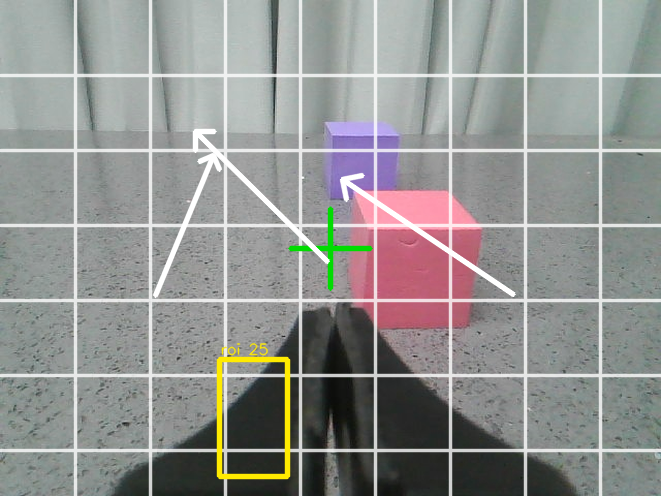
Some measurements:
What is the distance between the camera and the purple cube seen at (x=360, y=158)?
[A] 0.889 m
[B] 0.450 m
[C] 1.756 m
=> B
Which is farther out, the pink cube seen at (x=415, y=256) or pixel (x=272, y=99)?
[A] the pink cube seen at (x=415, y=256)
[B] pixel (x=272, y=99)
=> B
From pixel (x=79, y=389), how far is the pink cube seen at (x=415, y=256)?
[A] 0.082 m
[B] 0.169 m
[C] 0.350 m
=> B
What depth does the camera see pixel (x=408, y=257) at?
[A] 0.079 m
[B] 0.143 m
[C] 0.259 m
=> C
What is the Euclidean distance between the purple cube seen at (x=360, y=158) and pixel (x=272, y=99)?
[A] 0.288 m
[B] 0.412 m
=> A
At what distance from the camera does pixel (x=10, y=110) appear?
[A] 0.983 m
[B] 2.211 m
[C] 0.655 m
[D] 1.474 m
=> C
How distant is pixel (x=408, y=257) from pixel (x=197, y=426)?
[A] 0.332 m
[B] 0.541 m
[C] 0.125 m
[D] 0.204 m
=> C
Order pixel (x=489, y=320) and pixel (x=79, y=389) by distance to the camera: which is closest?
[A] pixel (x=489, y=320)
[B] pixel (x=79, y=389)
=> B
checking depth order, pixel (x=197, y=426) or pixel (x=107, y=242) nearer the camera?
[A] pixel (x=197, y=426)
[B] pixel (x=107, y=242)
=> A
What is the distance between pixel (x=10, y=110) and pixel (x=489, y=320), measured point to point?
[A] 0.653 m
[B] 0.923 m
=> A
